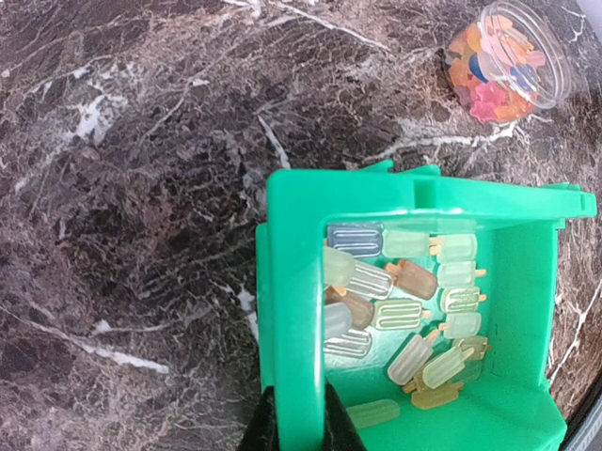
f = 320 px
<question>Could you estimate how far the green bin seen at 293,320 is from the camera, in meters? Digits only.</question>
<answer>0.061</answer>
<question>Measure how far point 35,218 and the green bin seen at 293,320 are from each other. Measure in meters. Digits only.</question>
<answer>0.162</answer>
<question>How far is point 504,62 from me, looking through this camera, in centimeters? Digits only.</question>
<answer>16.0</answer>
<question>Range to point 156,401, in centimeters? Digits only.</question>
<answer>14.7</answer>
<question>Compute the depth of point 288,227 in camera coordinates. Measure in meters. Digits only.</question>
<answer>0.061</answer>
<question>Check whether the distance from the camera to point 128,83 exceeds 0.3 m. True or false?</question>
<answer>false</answer>
